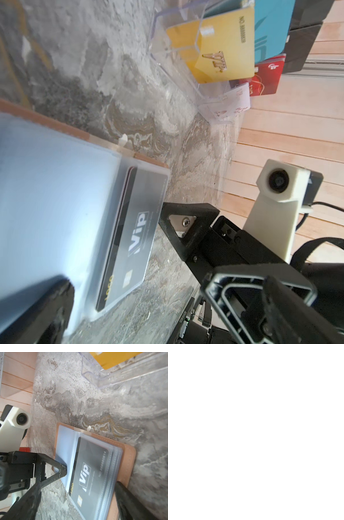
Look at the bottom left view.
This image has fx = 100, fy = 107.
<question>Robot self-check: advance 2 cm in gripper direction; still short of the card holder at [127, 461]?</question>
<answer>no</answer>
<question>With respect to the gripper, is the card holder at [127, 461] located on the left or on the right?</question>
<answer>right</answer>
